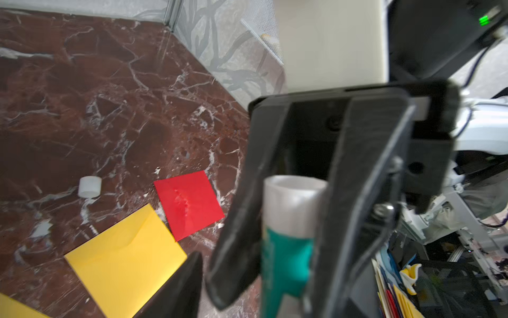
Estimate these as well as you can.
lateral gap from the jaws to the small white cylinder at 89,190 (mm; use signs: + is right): -230
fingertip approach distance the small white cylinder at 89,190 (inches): 5.6
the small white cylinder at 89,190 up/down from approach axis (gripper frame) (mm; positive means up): -62
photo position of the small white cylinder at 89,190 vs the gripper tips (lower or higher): higher
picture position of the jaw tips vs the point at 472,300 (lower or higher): higher
